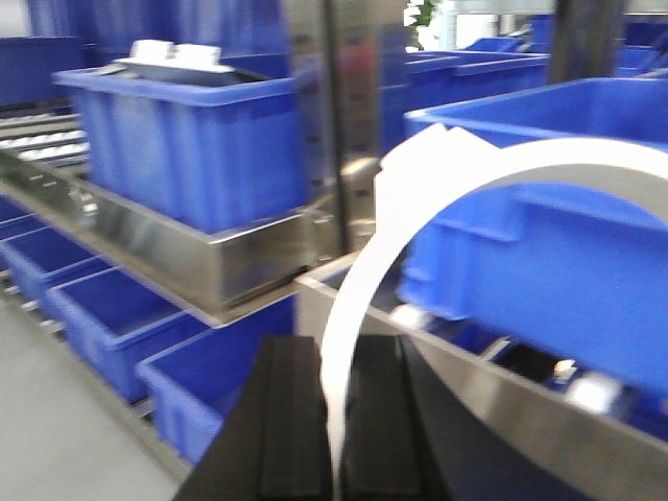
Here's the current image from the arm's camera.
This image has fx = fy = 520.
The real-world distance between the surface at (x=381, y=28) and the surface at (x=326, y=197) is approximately 0.183 metres.
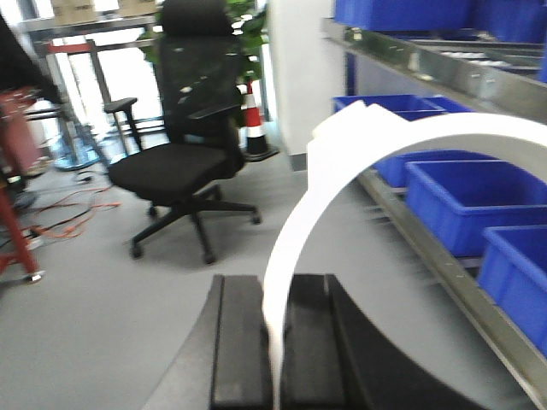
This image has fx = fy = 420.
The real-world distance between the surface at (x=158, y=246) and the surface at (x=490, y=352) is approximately 1.496 metres.
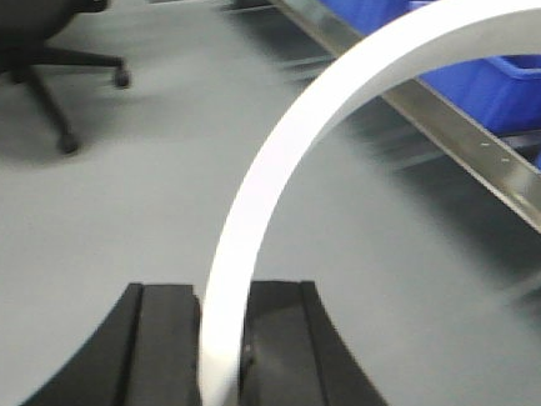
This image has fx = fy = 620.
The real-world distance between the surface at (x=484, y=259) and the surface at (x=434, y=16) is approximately 1.579 metres.
